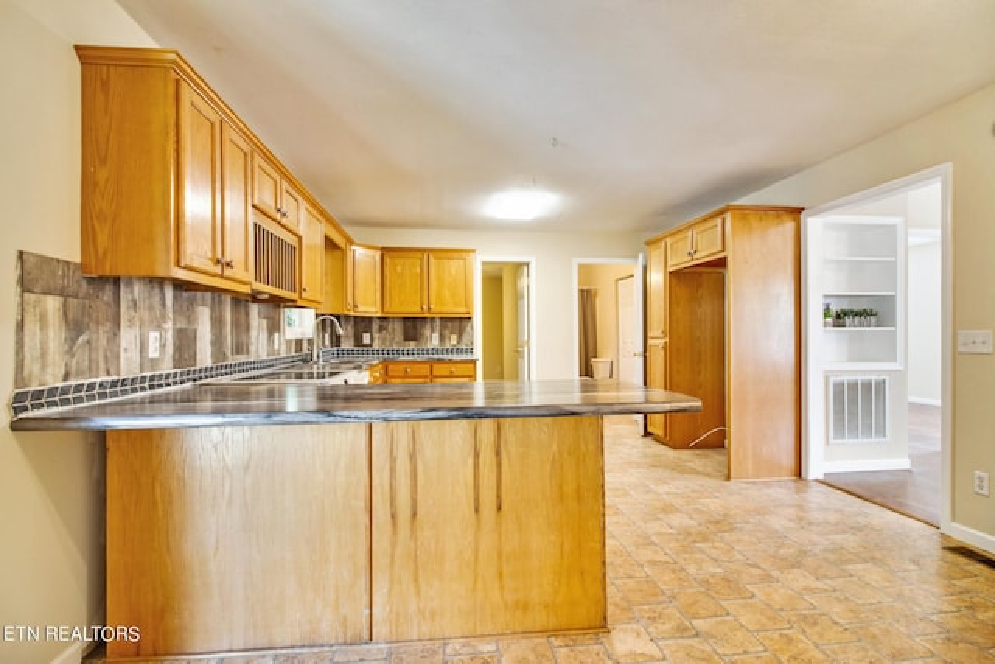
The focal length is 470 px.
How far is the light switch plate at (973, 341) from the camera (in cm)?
259.4
